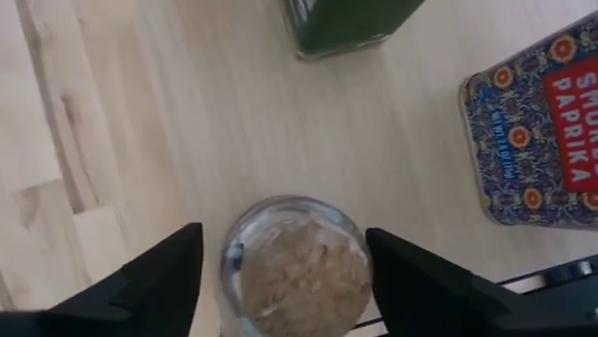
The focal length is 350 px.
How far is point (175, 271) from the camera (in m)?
0.077
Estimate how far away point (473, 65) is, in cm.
14.9
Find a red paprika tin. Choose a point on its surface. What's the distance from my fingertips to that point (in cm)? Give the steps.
Where the fingertips would meet: at (287, 241), depth ≈ 10.9 cm
Red paprika tin: at (541, 124), depth ≈ 11.5 cm
Forward = object depth − fingertip depth = 11.5 − 10.9 = 0.6 cm
Right of the fingertips ≈ 8.5 cm
Down from the fingertips ≈ -3.7 cm
Total distance = √(forward² + right² + down²) = √(0.6² + 8.5² + (-3.7)²) = 9.3 cm
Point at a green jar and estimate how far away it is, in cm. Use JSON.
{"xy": [350, 14], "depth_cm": 11.2}
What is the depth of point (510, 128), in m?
0.127
